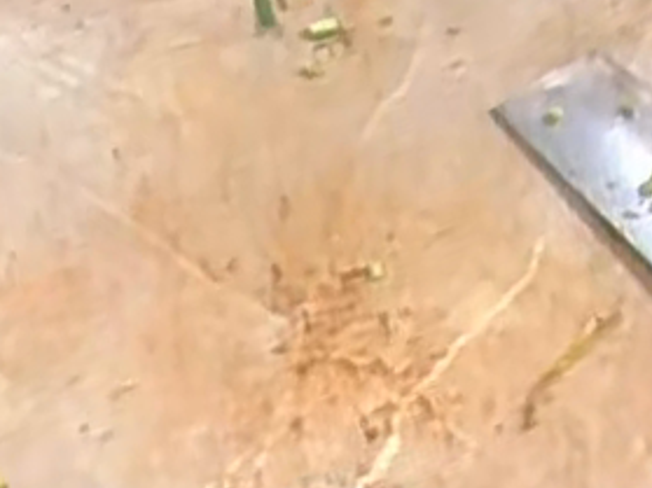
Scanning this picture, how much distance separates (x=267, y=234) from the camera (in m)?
0.656

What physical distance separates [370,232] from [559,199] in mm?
88

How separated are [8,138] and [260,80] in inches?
4.70

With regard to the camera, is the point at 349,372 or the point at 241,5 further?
the point at 241,5

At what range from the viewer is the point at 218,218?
0.658m

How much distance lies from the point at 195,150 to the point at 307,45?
8.0 cm

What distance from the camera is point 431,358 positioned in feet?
2.065

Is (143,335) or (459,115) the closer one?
(143,335)

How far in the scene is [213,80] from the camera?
2.290 feet

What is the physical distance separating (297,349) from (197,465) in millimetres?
67

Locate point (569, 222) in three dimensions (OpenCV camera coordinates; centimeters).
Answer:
(10.8, -0.9, 66.9)

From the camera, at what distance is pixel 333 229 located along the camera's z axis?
0.660 meters

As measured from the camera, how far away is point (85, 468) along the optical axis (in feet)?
1.940

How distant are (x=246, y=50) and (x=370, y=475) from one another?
22.0 cm

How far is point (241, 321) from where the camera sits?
24.88 inches

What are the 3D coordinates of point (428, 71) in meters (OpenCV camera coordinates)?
(0.049, -0.082, 0.707)

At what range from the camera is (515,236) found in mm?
664

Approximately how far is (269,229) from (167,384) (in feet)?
0.287

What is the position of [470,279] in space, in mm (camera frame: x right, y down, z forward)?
(63, 15, 651)

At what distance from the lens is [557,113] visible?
694 millimetres
